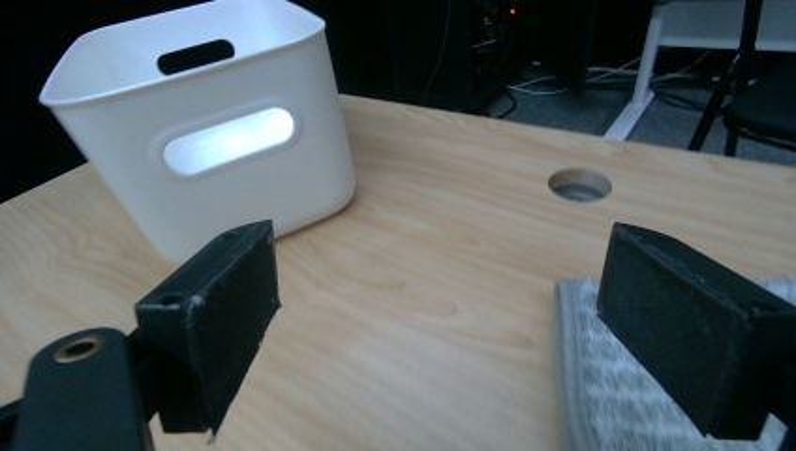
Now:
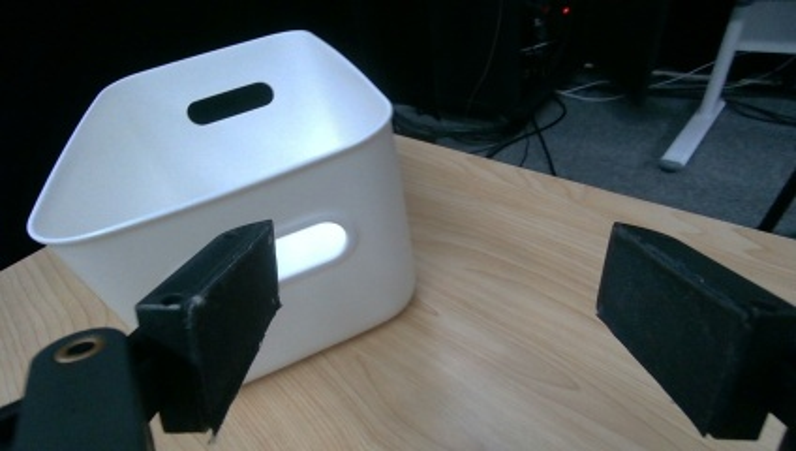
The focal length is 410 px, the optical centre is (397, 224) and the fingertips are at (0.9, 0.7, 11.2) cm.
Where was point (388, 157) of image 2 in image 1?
[321, 58]
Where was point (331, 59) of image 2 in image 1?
[279, 6]
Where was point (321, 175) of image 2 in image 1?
[269, 65]
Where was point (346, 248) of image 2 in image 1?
[293, 134]
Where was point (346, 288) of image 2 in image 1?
[295, 173]
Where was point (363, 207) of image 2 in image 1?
[304, 98]
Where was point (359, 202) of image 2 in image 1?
[300, 93]
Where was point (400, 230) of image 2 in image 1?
[337, 122]
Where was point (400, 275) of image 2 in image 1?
[342, 167]
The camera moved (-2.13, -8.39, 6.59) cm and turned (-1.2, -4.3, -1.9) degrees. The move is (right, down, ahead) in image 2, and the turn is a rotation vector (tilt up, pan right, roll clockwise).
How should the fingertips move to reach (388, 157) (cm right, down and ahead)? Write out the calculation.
Match in image 1: (321, 58)
Lens distortion: small
With the camera's turn undone = (321, 58) rotated by (1.2, 4.3, 1.9) degrees = (358, 48)
Disparity in y = 48 - 157 = -109 px
Pixels from centre = 48 - 224 = -176 px
Depth = (focal length · move down - pixels from centre · move ahead) / disparity = (410 · (-8.39) - (-176) · 6.59) / (-109) = (-3439.9 - (-1159.84)) / (-109) = -2280.06 / (-109) = 20.9 cm
Right of the camera = (x - centre x) · depth / focal length = (388 - 397) · 20.9 / 410 = -0.5 cm
Down from the camera = (y - centre y) · depth / focal length = (157 - 224) · 20.9 / 410 = -3.4 cm
From the fingertips = (right, down, depth) - fingertips = (-0.5, -3.4, 20.9) - (0.9, 0.7, 11.2) = (-1.4, -4.1, 9.7) cm
Between the fingers? no
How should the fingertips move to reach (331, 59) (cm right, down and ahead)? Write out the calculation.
Match in image 1: (279, 6)
Lens distortion: small
With the camera's turn undone = (279, 6) rotated by (1.2, 4.3, 1.9) degrees = (318, -4)
Disparity in y = -4 - 59 = -63 px
Pixels from centre = -4 - 224 = -228 px
Depth = (focal length · move down - pixels from centre · move ahead) / disparity = (410 · (-8.39) - (-228) · 6.59) / (-63) = (-3439.9 - (-1502.52)) / (-63) = -1937.38 / (-63) = 30.8 cm
Right of the camera = (x - centre x) · depth / focal length = (331 - 397) · 30.8 / 410 = -5.0 cm
Down from the camera = (y - centre y) · depth / focal length = (59 - 224) · 30.8 / 410 = -12.4 cm
From the fingertips = (right, down, depth) - fingertips = (-5.0, -12.4, 30.8) - (0.9, 0.7, 11.2) = (-5.9, -13.1, 19.6) cm
Between the fingers? no
